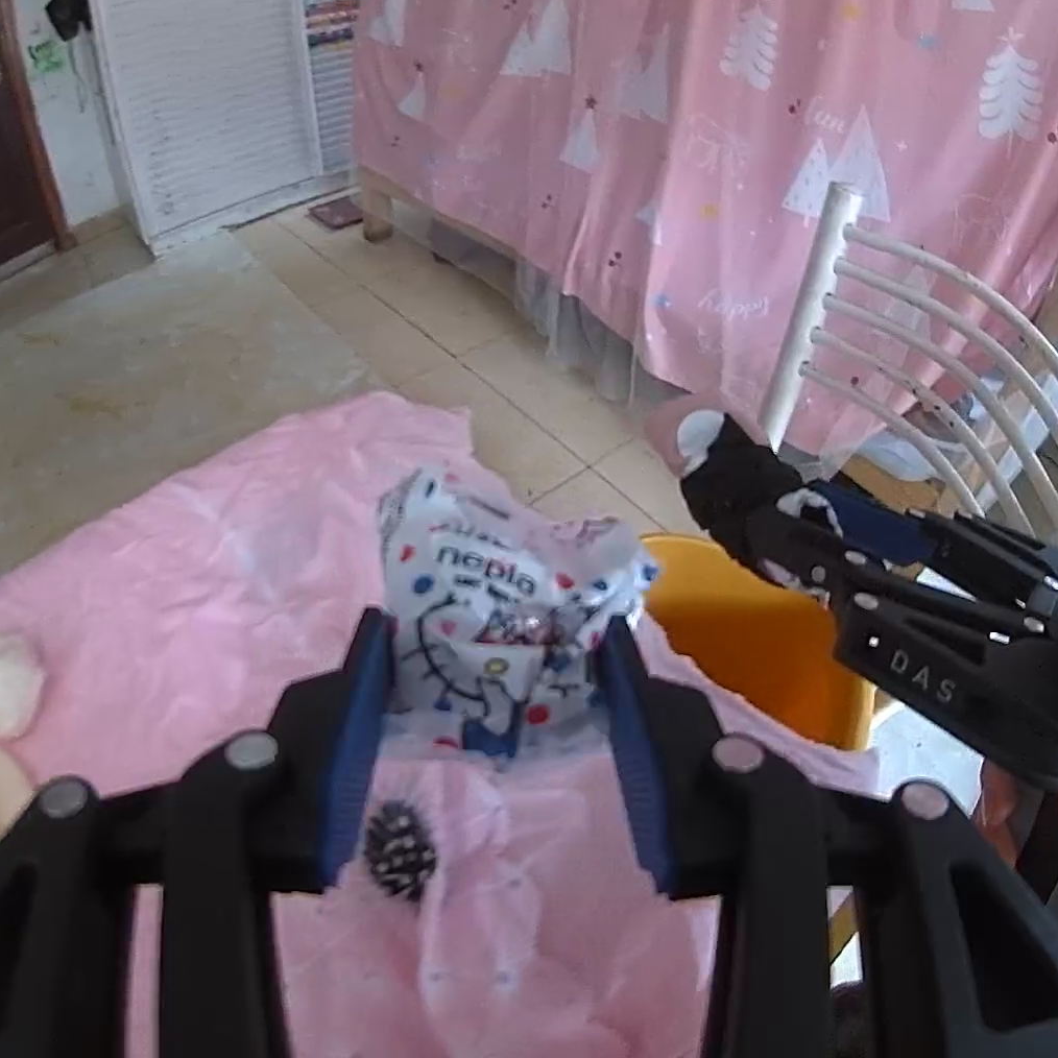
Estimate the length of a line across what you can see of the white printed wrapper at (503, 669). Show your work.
True span ~ 4.8 cm
Endpoints: (495, 758), (520, 508)
Span in pixels = sqrt((520 - 495)**2 + (758 - 508)**2) = 251 px
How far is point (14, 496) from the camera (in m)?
1.32
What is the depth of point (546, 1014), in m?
0.15
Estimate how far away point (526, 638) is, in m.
0.11
